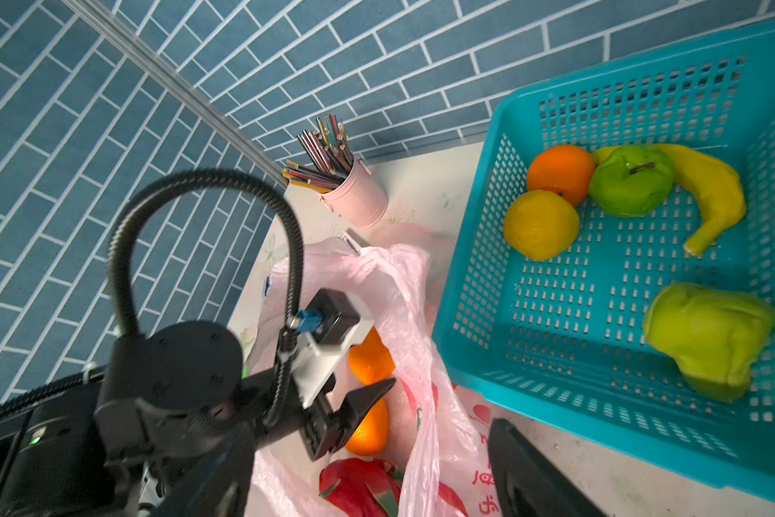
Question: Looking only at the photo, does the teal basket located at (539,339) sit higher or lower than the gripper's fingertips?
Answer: higher

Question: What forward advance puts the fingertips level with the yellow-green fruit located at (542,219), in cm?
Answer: 25.0 cm

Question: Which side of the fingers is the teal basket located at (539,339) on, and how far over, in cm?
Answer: 20.7 cm right

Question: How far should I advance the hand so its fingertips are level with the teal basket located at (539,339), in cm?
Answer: 21.0 cm

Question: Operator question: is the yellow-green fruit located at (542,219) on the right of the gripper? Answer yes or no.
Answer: yes

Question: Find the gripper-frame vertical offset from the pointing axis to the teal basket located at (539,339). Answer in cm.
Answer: 13.6 cm down

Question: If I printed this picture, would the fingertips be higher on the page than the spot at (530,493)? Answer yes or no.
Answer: yes

